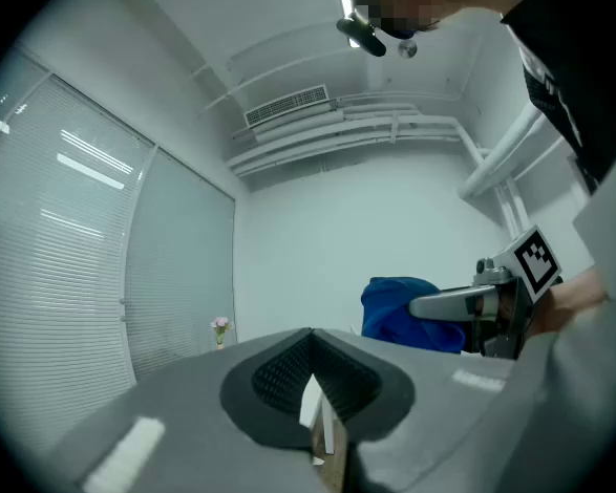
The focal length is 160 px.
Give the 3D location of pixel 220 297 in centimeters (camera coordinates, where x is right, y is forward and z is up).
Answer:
(-86.9, 142.5, -50.7)

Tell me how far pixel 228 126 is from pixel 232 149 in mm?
352

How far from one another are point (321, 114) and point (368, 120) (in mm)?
473

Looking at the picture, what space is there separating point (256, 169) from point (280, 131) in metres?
0.57

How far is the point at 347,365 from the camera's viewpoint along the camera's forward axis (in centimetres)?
6.7

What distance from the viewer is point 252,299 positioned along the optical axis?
1.67 metres

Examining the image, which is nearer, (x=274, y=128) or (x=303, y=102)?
(x=303, y=102)

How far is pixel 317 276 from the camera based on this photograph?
1.55m

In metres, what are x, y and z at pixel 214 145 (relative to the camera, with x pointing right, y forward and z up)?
(-1.077, 1.495, 1.172)

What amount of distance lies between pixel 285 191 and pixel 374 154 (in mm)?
1207

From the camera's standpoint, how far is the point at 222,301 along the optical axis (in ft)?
4.71

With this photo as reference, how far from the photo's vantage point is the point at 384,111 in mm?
1215

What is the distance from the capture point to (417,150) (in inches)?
62.39

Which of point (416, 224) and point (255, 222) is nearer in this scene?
point (416, 224)

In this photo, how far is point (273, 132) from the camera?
146.9 centimetres

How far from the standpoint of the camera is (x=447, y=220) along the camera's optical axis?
1.32 meters

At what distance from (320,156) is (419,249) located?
5.373ft

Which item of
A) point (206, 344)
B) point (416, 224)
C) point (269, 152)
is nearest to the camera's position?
point (206, 344)

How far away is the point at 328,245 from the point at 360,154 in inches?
49.50

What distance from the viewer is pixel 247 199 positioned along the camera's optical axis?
6.700ft

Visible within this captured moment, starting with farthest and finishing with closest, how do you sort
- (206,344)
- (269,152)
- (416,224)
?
(269,152), (416,224), (206,344)

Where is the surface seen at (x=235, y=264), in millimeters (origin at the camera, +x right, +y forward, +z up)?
(-810, 1677, -205)

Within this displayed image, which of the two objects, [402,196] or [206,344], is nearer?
[206,344]
